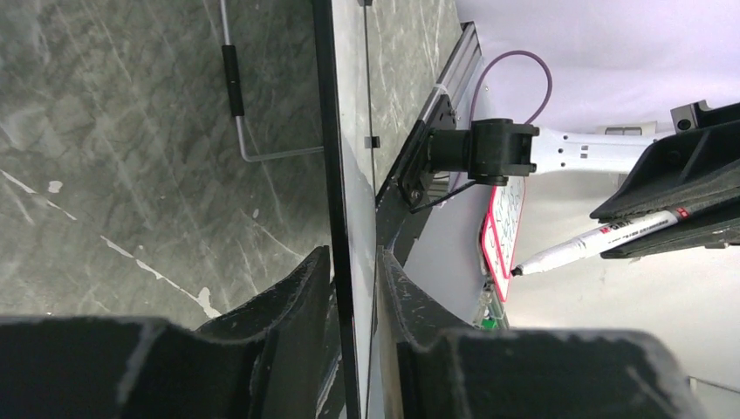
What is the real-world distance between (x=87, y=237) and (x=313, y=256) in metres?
0.180

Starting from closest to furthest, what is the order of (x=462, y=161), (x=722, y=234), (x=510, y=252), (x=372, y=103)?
(x=722, y=234) < (x=372, y=103) < (x=462, y=161) < (x=510, y=252)

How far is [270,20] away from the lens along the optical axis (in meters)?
0.321

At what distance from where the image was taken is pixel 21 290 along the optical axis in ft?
0.666

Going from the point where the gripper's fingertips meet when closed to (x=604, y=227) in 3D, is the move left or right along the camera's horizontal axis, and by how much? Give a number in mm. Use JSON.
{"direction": "right", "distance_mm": 106}

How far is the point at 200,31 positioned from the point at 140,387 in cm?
29.7

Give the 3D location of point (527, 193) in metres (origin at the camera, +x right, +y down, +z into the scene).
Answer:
(0.499, -0.058, 1.183)

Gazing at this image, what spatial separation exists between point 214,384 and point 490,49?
31.46 inches

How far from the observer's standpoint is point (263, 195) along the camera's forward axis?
334 millimetres

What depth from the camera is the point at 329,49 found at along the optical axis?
0.378 feet

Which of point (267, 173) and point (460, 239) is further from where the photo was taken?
point (460, 239)

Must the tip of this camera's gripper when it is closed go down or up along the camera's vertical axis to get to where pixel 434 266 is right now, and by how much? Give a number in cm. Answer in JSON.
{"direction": "down", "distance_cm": 7.6}

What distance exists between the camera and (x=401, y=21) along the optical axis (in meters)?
0.495

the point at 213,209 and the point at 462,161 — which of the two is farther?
the point at 462,161

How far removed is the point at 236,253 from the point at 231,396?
27.7 centimetres

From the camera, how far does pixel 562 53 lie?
669mm

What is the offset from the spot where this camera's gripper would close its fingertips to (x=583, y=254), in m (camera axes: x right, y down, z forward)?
(0.095, 0.000, 0.006)

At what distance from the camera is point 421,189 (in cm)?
56.2

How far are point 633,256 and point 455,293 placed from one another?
61.1cm

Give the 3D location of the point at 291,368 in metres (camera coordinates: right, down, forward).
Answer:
(-0.016, 0.031, 0.075)

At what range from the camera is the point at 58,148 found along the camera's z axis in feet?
0.690

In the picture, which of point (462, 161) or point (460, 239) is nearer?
point (462, 161)

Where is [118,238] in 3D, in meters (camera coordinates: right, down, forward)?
(-0.161, 0.017, 0.240)

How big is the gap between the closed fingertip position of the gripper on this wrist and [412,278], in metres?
0.447

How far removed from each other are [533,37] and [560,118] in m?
0.186

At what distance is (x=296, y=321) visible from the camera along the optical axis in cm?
7.9

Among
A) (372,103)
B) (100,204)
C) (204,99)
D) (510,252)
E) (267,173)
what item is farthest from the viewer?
(510,252)
